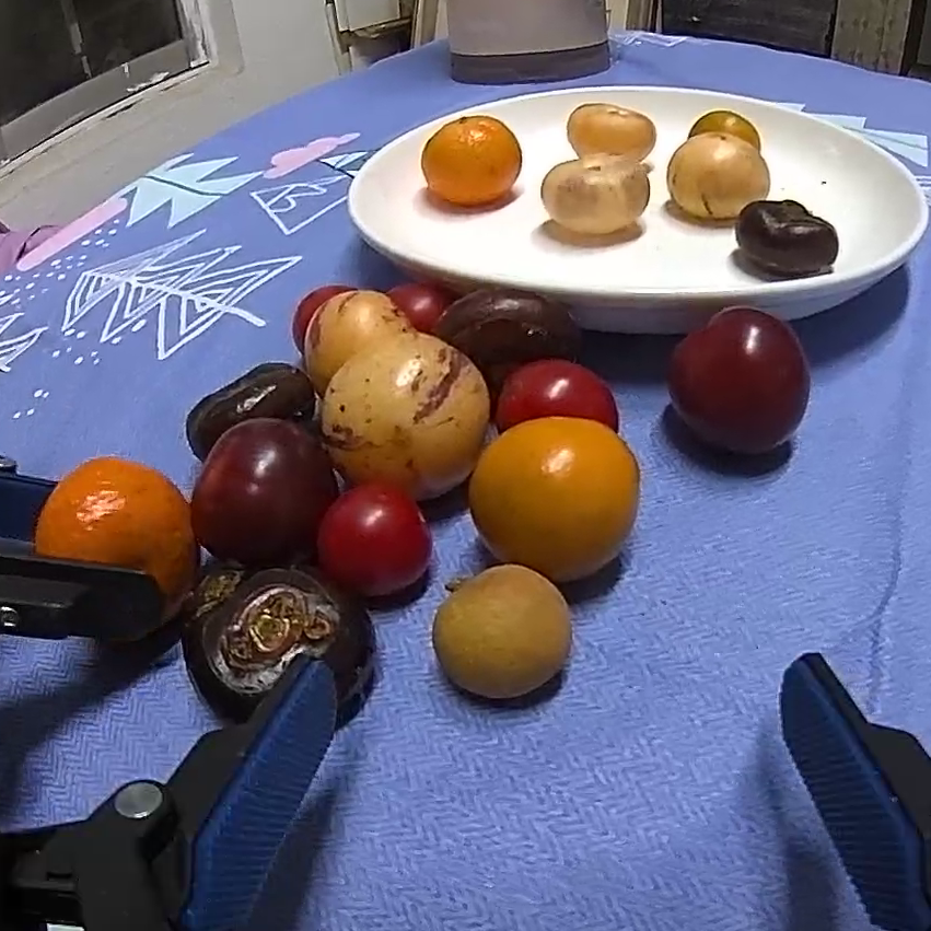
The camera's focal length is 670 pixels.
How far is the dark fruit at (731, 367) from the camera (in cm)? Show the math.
Real size ≈ 3.8 cm
Edge pixels: (701, 326), (785, 440)
Size in pixels = √((785 − 701)² + (440 − 326)²) = 142 px
Depth = focal length × real size ÷ size in pixels = 670 × 3.8 ÷ 142 = 17.9 cm
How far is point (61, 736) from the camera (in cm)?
13.1
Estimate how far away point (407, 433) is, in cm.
15.8
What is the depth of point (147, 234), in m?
0.36
